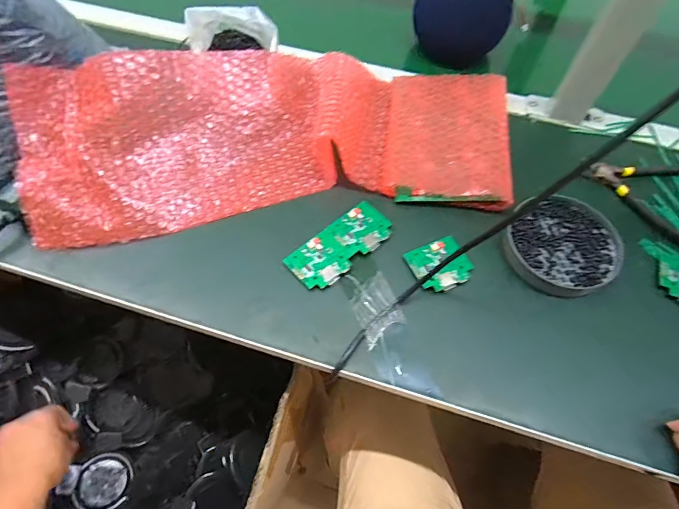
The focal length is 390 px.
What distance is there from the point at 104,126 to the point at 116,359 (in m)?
0.41

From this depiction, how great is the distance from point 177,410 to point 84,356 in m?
0.17

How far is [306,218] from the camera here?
1.473 ft

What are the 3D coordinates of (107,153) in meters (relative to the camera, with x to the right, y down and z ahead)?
(-0.246, -0.107, 0.421)

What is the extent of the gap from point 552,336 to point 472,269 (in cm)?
10.7

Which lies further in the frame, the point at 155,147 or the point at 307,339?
the point at 155,147

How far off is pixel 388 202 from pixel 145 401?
530mm

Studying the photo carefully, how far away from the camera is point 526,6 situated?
3.013 ft

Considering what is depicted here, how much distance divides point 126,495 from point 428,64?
0.83 meters

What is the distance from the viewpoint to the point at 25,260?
41.6cm

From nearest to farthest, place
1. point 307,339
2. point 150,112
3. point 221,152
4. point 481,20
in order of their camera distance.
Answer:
1. point 307,339
2. point 150,112
3. point 221,152
4. point 481,20

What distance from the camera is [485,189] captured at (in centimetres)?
43.3

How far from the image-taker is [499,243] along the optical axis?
41.8cm

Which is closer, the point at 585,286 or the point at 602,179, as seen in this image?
the point at 585,286

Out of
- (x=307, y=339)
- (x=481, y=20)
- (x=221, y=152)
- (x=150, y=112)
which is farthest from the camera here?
(x=481, y=20)

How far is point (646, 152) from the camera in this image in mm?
495

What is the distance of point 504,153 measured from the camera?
45.1cm

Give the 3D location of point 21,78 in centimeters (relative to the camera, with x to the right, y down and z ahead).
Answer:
(-32.0, -17.7, 40.3)

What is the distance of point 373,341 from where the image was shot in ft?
1.22

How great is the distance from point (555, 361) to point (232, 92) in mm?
470

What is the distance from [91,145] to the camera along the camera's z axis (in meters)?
0.41

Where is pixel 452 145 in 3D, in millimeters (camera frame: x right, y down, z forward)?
(133, -128, 467)

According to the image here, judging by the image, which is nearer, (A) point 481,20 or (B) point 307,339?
(B) point 307,339
